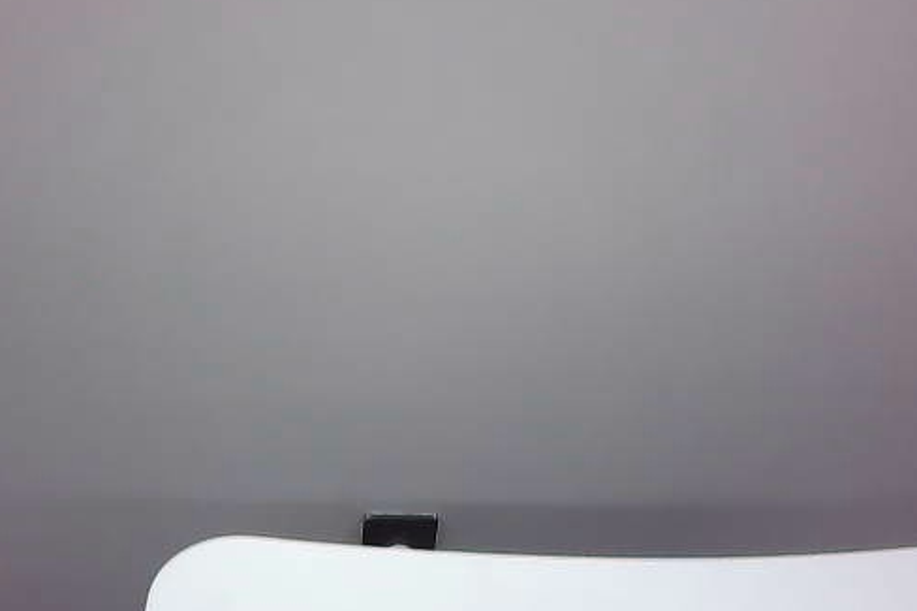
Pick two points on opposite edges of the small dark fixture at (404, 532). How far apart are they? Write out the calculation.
True size ≈ 8.8 cm
Opposite edges: (361, 532), (436, 532)
Apparent size = 436 - 361 = 75 px
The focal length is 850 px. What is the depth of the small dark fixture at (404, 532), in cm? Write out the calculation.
Distance = focal length × true size / apparent size = 850 × 8.8 / 75 = 99.7 cm
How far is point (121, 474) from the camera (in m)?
0.926
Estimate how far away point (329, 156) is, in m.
0.770
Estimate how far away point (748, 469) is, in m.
0.993
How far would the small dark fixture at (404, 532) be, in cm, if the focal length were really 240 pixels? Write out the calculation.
Distance = focal length × true size / apparent size = 240 × 8.8 / 75 = 28.2 cm
